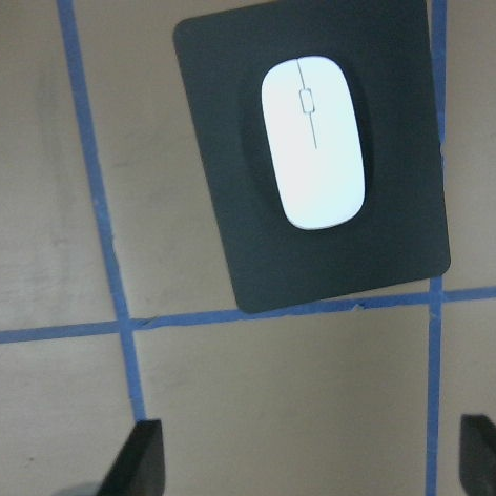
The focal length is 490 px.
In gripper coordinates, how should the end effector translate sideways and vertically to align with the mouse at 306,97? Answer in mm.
11 to the right and 150 up
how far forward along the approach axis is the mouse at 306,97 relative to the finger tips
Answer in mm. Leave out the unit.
197
